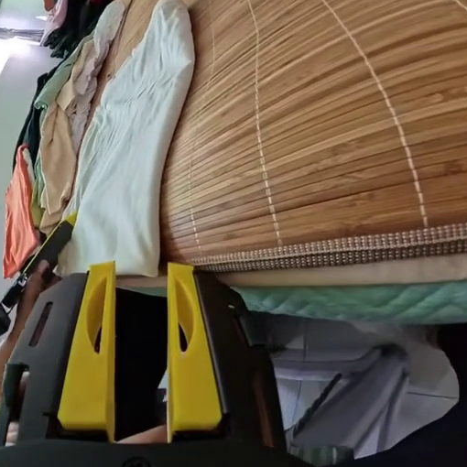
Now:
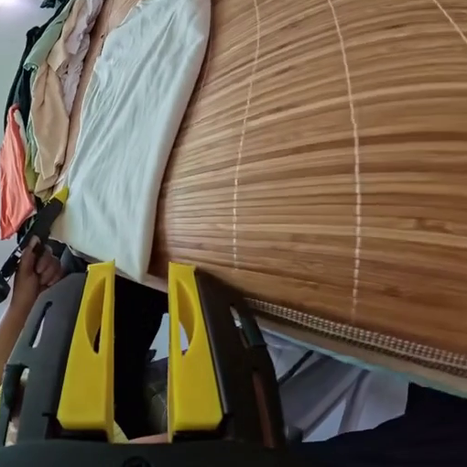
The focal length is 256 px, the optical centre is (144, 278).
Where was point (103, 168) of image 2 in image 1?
[111, 175]
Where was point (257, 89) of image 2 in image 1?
[264, 59]
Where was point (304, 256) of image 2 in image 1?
[350, 164]
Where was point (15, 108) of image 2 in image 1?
[24, 147]
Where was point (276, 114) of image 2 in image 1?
[287, 66]
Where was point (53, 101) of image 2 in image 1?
[61, 139]
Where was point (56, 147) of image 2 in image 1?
[63, 183]
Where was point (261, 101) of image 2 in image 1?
[270, 64]
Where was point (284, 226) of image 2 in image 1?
[319, 145]
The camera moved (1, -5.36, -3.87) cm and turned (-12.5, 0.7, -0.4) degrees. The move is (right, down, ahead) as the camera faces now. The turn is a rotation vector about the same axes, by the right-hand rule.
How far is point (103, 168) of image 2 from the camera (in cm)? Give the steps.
Same point in image 1: (111, 175)
Lens distortion: too large to triangulate
Estimated depth ~ 31.9 cm
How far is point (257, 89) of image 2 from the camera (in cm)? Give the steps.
Same point in image 1: (264, 59)
Lens distortion: too large to triangulate
Estimated depth ~ 13.3 cm
